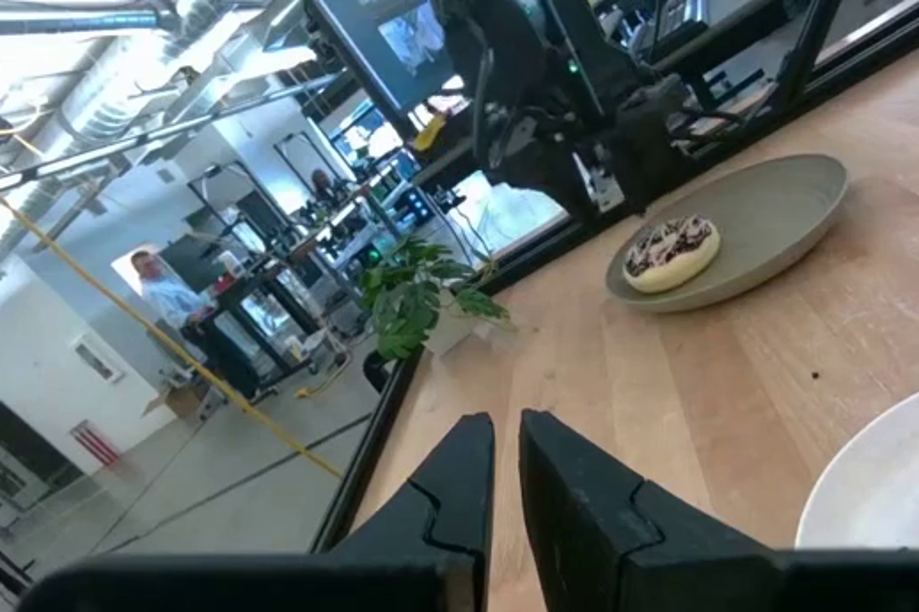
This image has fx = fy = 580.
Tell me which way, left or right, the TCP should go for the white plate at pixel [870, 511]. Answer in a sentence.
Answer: To bring the tool in line with the white plate at pixel [870, 511], nudge it right.
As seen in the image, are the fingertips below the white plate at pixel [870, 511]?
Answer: No.
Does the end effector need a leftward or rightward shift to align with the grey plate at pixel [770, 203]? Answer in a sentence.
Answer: Compared with the jaws, the grey plate at pixel [770, 203] is off to the right.
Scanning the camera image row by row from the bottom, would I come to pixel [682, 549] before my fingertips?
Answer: Yes.
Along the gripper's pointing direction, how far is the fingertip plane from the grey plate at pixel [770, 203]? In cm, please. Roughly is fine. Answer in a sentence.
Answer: Looking down the gripper's axis, the fingertips are behind the grey plate at pixel [770, 203] by 37 cm.
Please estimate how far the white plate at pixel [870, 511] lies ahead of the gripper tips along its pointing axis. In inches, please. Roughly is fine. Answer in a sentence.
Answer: Only counting the approach direction, the white plate at pixel [870, 511] is forward of the fingertip plane by 4 in.
